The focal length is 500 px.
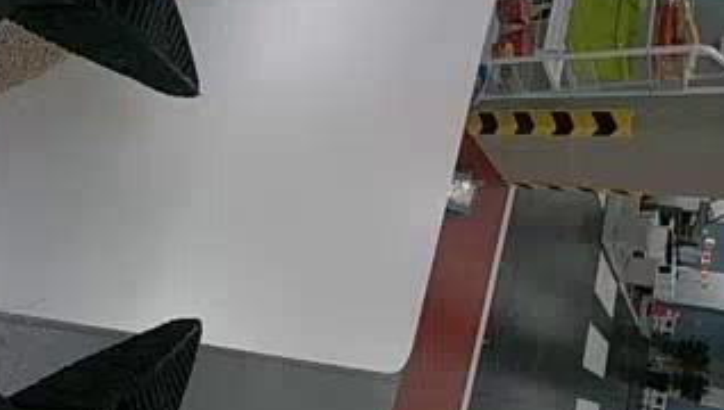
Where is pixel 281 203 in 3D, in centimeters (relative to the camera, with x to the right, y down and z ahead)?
(-6.9, -0.1, 42.9)

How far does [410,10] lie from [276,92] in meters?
0.237

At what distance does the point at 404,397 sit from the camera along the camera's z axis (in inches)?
96.25

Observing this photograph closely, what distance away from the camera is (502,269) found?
3229 mm

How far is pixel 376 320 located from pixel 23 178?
374mm

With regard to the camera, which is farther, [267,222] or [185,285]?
[267,222]

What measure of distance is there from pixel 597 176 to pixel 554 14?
39.53 inches

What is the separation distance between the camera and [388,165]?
0.552m

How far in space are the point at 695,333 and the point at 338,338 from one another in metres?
12.291

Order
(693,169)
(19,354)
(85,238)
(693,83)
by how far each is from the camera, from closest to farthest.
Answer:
(85,238) < (19,354) < (693,83) < (693,169)

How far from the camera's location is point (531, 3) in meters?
1.841

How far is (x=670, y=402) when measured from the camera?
943.7cm

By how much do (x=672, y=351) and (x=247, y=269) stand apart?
1228.0cm

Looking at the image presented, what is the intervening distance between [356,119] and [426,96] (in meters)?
0.145

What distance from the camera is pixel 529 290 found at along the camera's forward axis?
376.1 centimetres

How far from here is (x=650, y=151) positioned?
225.7 cm

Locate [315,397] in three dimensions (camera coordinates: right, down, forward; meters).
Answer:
(-0.182, 0.758, 1.953)

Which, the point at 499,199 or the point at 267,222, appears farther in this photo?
the point at 499,199

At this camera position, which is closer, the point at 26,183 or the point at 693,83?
the point at 26,183

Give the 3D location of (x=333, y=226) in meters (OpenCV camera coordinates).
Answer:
(-0.027, 0.021, 0.485)

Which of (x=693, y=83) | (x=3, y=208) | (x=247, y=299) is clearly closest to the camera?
(x=3, y=208)

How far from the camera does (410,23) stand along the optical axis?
0.569 metres

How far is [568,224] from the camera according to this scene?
15.141 feet
